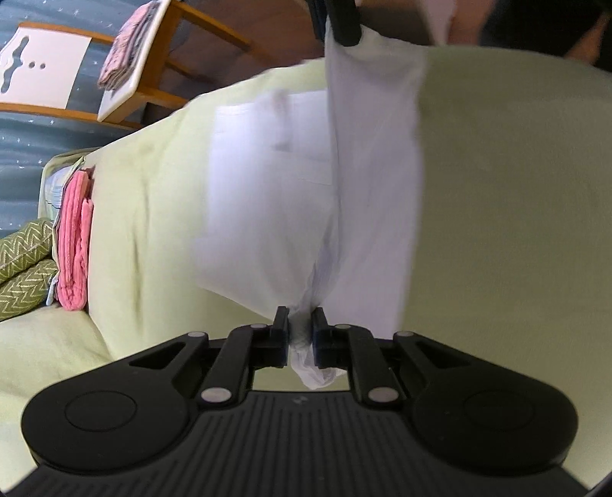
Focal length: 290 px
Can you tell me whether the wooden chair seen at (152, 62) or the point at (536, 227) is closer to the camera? The closer one is the point at (536, 227).
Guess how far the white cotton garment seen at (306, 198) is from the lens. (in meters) 0.249 meters, roughly.
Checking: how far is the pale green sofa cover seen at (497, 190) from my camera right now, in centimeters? It's about 16.3 centimeters away.
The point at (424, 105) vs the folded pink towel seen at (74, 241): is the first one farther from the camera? no
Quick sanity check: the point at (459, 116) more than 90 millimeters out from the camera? yes
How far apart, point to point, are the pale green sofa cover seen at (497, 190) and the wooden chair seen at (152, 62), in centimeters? I get 86.6 centimeters.
